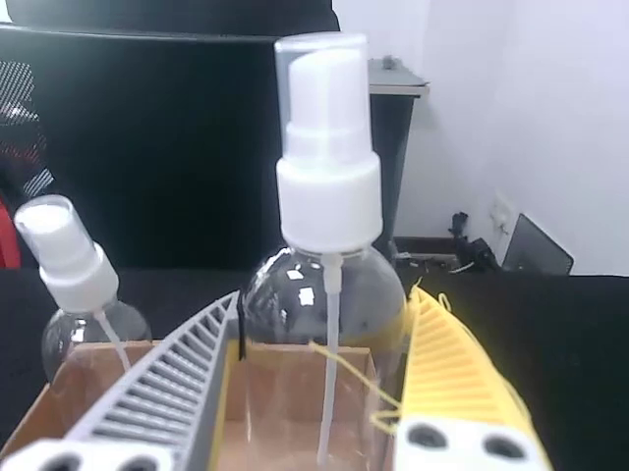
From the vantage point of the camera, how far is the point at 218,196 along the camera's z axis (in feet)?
1.648

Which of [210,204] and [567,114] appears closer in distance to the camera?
[210,204]

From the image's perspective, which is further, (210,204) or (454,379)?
(210,204)

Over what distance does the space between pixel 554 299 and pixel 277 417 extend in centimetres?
35.3

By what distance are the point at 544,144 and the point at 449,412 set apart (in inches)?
49.89

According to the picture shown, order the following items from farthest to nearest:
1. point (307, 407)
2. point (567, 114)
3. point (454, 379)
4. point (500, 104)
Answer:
1. point (500, 104)
2. point (567, 114)
3. point (307, 407)
4. point (454, 379)

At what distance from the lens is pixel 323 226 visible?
0.095 m

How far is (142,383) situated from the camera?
0.089 m

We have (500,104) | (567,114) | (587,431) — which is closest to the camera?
(587,431)

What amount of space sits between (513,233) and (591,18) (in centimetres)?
59.6

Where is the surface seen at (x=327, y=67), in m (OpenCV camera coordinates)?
(0.005, -0.031, 0.085)

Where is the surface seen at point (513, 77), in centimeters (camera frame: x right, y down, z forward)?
(60.6, -43.9, 129.3)

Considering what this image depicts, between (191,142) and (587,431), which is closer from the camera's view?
(587,431)

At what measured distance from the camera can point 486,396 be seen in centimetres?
8.3

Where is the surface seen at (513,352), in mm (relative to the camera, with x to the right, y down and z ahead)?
(151, 89, 323)

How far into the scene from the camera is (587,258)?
3.354 ft

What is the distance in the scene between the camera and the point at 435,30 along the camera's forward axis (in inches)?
54.07

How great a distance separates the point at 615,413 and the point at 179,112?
17.15 inches

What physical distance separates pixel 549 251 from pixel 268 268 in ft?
4.097

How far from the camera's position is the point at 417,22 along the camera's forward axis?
1.371m

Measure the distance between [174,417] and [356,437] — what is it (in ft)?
0.168

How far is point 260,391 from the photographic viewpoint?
0.372 feet

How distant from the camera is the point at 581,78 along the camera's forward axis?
102.3 cm
